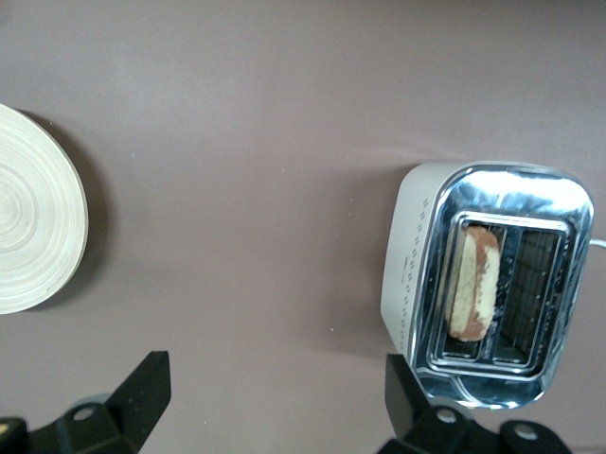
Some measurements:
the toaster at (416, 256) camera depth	378 mm.
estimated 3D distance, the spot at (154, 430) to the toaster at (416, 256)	506 mm.
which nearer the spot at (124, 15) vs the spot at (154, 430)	The spot at (124, 15).
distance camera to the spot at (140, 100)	496 mm.
